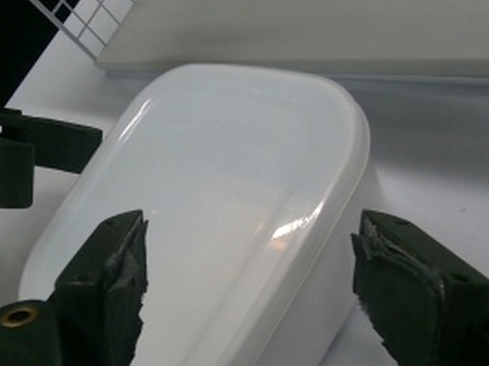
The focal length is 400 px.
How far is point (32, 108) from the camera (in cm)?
41.0
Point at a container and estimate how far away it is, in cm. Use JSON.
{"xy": [233, 154], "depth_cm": 13.2}
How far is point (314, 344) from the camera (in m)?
0.148
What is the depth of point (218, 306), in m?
0.109
